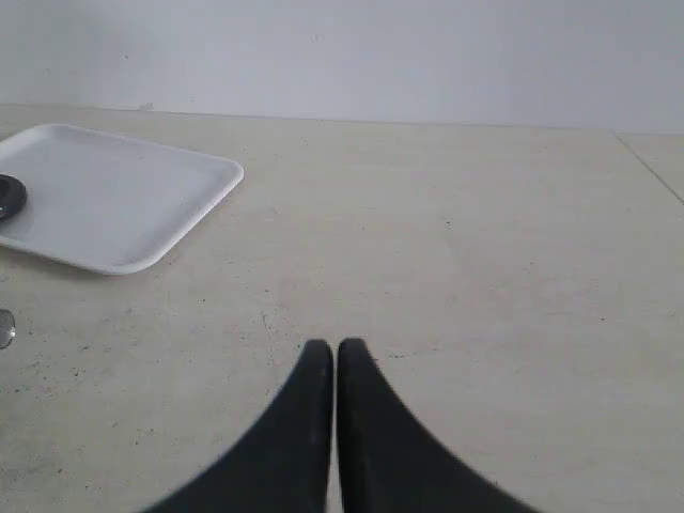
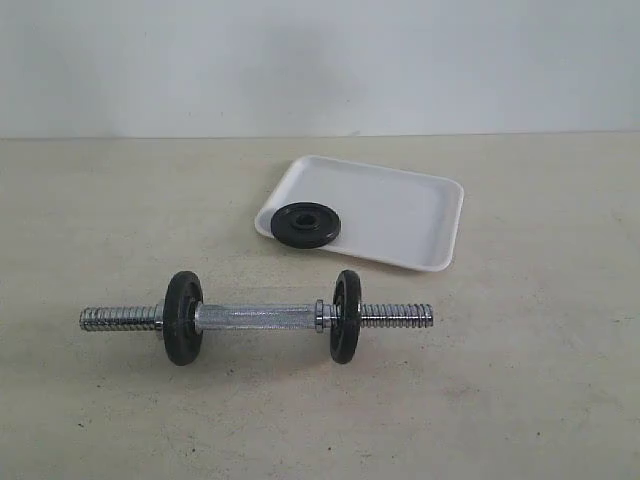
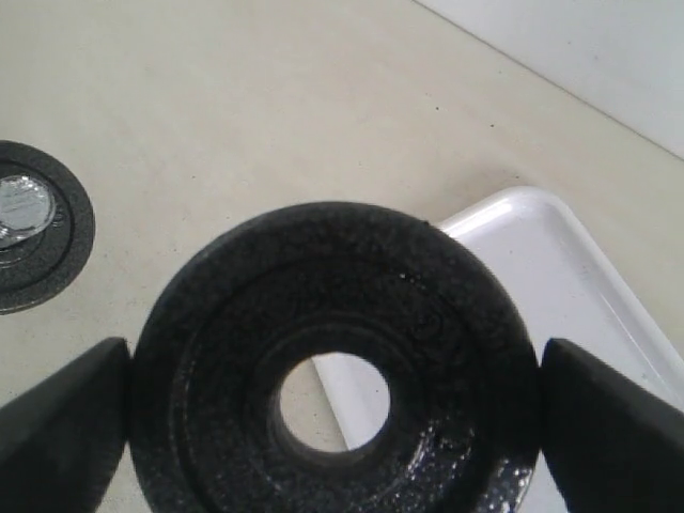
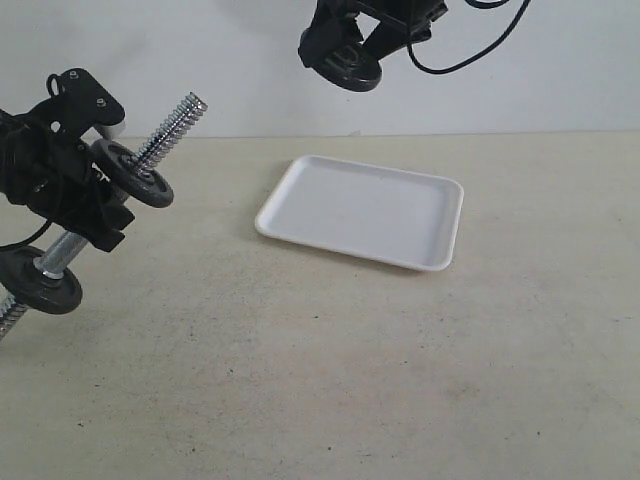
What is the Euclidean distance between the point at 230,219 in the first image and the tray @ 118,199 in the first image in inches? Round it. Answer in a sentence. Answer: Going straight from the point at 230,219 in the first image to the tray @ 118,199 in the first image covers 4in.
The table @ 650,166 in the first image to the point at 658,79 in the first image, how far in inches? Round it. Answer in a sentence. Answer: The point at 658,79 in the first image lies at a distance from the table @ 650,166 in the first image of about 4in.
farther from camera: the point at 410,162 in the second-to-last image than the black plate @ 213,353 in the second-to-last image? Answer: yes
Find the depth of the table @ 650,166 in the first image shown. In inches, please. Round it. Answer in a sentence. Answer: The table @ 650,166 in the first image shown sits 23in from the camera.
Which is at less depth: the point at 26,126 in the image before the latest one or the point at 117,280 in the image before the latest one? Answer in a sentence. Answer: In the comparison between the point at 26,126 in the image before the latest one and the point at 117,280 in the image before the latest one, the closer to the camera is the point at 117,280 in the image before the latest one.
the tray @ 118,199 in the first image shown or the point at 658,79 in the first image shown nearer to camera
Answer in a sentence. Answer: Comparing how far the tray @ 118,199 in the first image shown and the point at 658,79 in the first image shown are from the camera, the nearer is the tray @ 118,199 in the first image shown.
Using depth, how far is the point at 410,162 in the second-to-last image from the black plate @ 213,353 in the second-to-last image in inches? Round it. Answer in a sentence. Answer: The direct distance between the point at 410,162 in the second-to-last image and the black plate @ 213,353 in the second-to-last image works out to 13in.
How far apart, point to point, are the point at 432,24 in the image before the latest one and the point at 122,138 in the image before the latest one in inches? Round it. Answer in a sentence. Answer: The point at 432,24 in the image before the latest one and the point at 122,138 in the image before the latest one are 12in apart.
